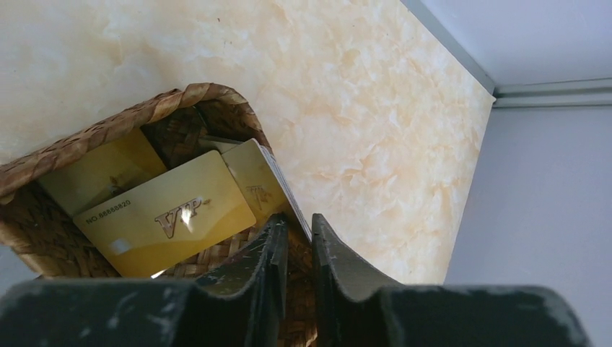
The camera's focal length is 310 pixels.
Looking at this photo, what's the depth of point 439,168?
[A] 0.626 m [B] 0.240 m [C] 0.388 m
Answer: [C] 0.388 m
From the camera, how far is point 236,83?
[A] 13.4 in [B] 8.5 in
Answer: [B] 8.5 in
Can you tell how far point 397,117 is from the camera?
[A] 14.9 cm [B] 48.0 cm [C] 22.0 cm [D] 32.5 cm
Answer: [D] 32.5 cm
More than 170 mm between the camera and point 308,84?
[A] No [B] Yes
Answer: [B] Yes
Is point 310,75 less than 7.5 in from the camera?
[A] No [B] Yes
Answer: [A] No
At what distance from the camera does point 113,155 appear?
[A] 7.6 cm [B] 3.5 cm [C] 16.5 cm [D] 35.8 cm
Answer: [C] 16.5 cm
